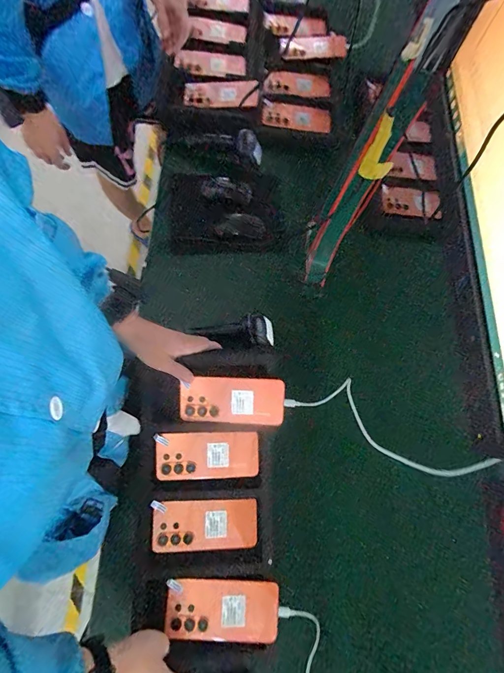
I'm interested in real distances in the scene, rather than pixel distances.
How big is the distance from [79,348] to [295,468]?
39.8 centimetres

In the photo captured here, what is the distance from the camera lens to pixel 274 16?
92.7 cm

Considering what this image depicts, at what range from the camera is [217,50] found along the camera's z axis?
2.862 feet

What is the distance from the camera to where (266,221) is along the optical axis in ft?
2.496

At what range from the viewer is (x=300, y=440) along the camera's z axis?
574 millimetres

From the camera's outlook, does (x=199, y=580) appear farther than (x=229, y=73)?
No

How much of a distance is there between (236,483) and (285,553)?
132 mm

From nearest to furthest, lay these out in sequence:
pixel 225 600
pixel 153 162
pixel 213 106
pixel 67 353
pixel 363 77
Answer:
pixel 67 353, pixel 225 600, pixel 213 106, pixel 363 77, pixel 153 162

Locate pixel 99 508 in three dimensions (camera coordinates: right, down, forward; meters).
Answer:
(-0.197, 0.221, 0.450)

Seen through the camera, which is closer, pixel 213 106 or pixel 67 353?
pixel 67 353

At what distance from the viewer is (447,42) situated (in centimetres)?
34.1

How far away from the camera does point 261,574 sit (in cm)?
55.7

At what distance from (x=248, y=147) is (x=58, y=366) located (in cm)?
66.5

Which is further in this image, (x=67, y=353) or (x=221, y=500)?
(x=221, y=500)

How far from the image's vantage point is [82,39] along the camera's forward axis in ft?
2.251

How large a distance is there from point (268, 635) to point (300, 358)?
1.417 ft

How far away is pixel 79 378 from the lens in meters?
0.337

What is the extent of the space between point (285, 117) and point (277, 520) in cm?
86.8

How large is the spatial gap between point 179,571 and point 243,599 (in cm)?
10.8

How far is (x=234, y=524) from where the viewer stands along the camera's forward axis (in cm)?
57.7

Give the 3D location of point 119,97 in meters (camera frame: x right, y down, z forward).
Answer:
(-0.322, -0.583, 0.853)

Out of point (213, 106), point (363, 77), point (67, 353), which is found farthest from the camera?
point (363, 77)

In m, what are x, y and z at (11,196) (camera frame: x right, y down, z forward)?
(-0.182, -0.106, 0.265)
